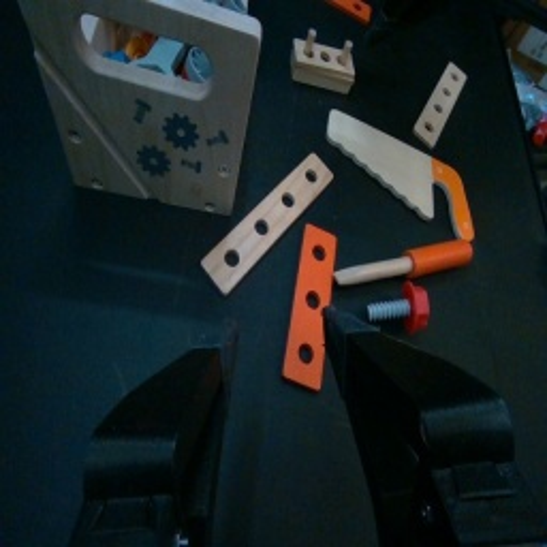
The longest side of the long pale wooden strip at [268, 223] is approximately 5.3 inches.
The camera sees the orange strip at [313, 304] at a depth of 10.0 inches.
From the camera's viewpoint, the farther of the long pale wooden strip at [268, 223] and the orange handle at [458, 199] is the orange handle.
